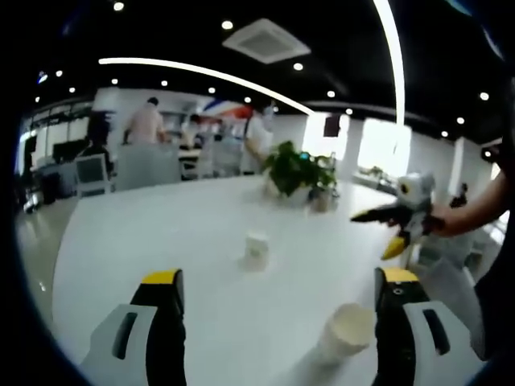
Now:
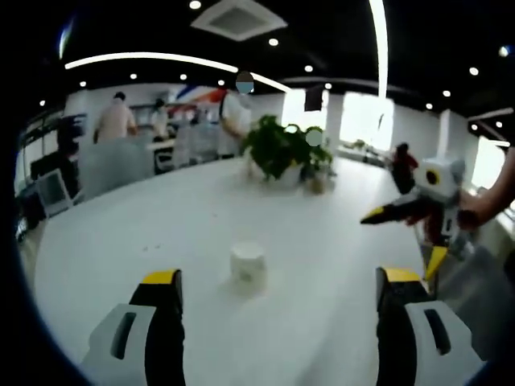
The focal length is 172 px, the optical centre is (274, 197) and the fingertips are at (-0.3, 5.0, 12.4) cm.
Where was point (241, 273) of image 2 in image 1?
[252, 251]
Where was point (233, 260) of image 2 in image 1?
[248, 242]
